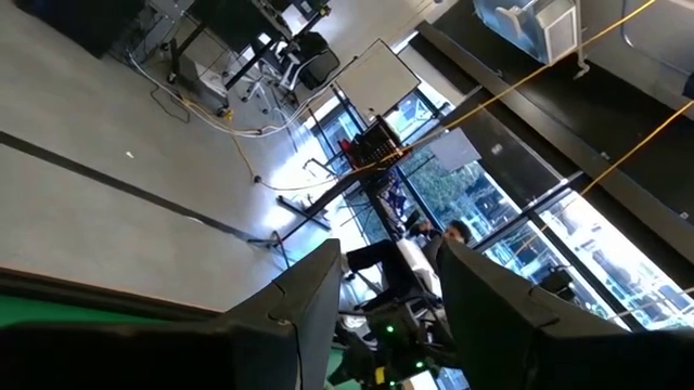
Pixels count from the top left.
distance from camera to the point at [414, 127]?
roughly 392 cm
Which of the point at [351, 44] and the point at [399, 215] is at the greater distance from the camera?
the point at [351, 44]
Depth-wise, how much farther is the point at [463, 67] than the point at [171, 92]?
roughly 132 cm
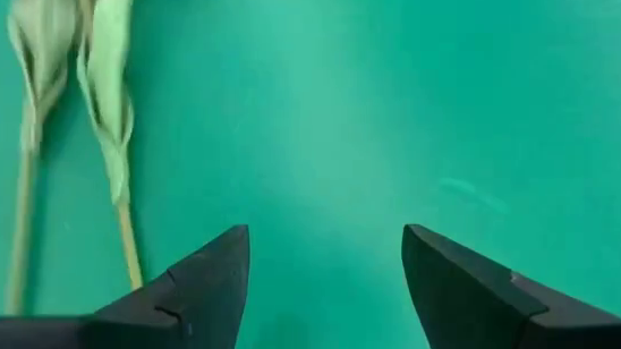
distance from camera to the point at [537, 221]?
roughly 18 cm
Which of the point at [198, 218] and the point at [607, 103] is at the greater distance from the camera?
the point at [607, 103]
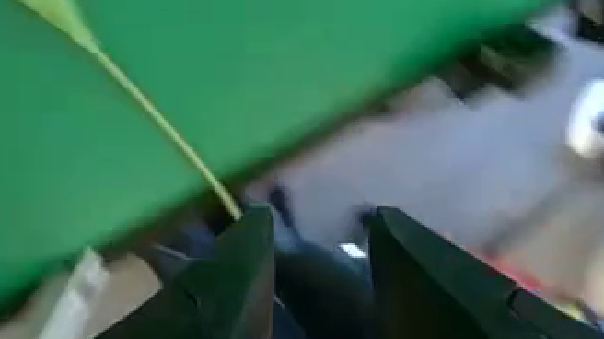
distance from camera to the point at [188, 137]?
roughly 34 cm
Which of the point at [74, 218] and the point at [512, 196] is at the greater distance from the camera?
the point at [512, 196]
